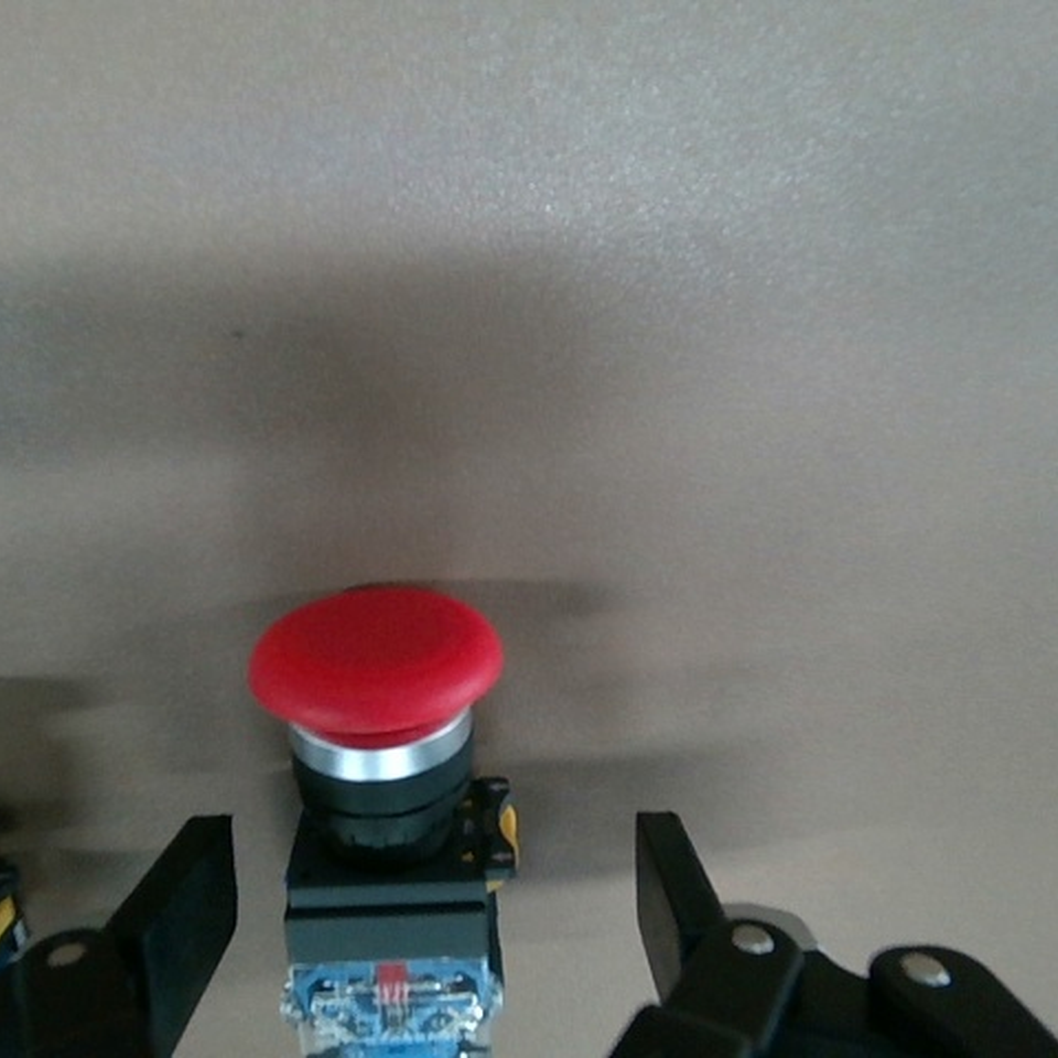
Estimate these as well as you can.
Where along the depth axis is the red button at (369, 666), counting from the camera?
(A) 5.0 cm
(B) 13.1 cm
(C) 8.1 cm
B
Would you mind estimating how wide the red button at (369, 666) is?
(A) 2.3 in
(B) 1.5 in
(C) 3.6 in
B
